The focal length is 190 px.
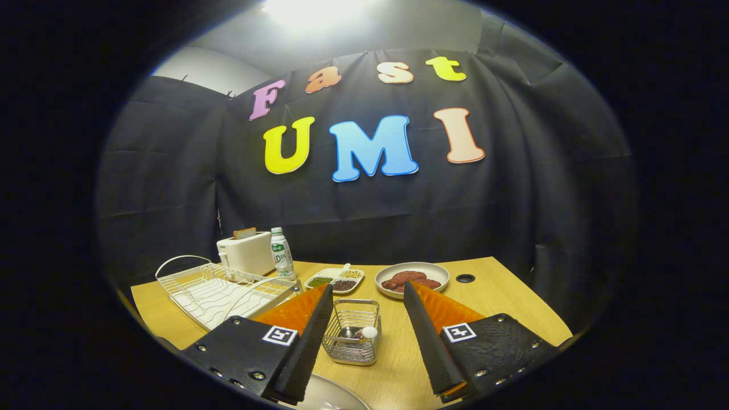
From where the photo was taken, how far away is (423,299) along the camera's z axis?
10.9 centimetres

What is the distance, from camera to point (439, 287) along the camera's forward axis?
38.8cm

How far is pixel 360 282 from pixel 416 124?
27.42 inches

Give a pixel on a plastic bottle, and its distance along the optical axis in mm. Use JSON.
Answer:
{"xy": [281, 253], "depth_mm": 508}

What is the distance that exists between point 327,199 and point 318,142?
29.6cm

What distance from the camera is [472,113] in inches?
24.02

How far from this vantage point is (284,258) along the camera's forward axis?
0.512 meters

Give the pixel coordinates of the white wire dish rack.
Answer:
(219,290)

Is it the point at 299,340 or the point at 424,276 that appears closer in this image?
the point at 299,340

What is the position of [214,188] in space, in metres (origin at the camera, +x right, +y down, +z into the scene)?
(-0.930, -0.167, 0.820)

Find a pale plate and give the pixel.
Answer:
(333, 396)

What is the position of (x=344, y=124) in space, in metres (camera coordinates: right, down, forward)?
(-0.109, -0.431, 0.715)

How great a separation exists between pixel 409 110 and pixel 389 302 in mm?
794

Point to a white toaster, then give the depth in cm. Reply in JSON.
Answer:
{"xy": [246, 252], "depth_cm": 47.8}

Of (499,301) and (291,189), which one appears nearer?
(499,301)

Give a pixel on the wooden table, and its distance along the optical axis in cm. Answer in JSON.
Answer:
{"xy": [501, 302], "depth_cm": 28.4}

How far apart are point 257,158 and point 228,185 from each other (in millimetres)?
272

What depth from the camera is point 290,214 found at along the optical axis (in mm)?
772

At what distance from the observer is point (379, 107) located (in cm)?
68.8

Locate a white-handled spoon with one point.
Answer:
(364, 333)

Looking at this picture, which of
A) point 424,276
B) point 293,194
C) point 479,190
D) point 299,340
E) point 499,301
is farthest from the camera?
point 293,194

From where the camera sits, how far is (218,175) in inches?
32.99

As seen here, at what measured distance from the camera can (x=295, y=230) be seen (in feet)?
2.533
